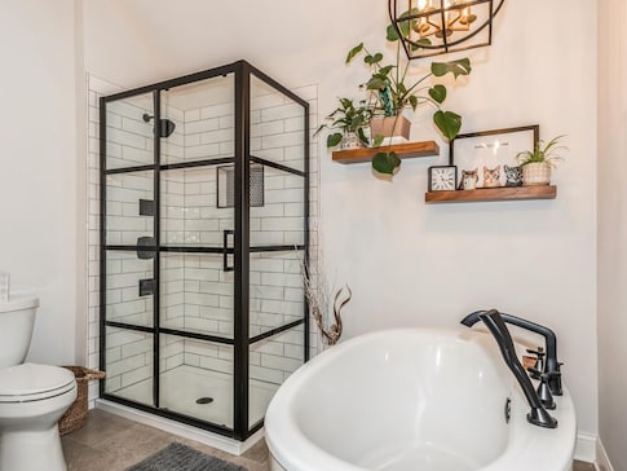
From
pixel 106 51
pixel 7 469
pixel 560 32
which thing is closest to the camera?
pixel 7 469

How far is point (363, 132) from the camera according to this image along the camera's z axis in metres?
2.49

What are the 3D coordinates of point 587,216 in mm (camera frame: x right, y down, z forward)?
(1337, -91, 2083)

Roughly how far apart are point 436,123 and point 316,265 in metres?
1.12

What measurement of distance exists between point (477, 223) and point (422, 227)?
0.97 feet

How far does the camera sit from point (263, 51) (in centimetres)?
285

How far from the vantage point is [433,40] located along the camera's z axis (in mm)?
2388

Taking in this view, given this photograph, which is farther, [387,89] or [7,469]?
[387,89]

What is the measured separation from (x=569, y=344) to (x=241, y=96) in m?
2.09

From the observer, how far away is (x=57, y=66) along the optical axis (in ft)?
8.08

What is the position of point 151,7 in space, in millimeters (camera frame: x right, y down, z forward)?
(-1084, -1527, 2777)

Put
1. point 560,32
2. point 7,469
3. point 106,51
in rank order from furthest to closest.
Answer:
point 106,51
point 560,32
point 7,469

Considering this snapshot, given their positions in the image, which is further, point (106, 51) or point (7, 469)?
point (106, 51)

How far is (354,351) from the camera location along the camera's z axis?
1.92 metres

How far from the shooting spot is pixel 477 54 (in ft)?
7.62

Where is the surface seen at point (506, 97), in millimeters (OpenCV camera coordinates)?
(1019, -729, 2253)

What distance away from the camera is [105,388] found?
8.41ft

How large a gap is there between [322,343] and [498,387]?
43.7 inches

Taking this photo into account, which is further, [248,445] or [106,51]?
[106,51]

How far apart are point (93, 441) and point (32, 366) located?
541 millimetres

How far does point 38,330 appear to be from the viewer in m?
2.35

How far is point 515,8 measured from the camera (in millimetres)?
2234

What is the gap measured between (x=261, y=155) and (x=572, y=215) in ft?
5.35
